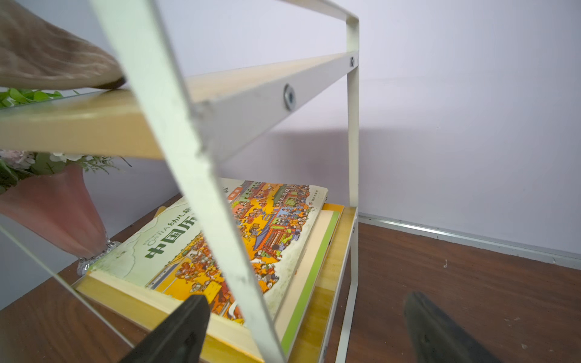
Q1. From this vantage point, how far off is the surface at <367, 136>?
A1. Maybe 416 millimeters.

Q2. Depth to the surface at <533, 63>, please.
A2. 275 millimeters.

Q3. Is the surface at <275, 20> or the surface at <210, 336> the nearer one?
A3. The surface at <210, 336> is closer.

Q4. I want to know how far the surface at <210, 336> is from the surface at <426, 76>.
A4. About 433 millimeters, straight-line.

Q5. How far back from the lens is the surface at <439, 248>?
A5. 419 millimeters or so.

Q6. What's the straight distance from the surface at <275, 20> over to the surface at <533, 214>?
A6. Looks like 566 millimeters.

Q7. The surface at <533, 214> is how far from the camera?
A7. Around 351 millimeters.

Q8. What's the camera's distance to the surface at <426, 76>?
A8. Its depth is about 333 millimeters.

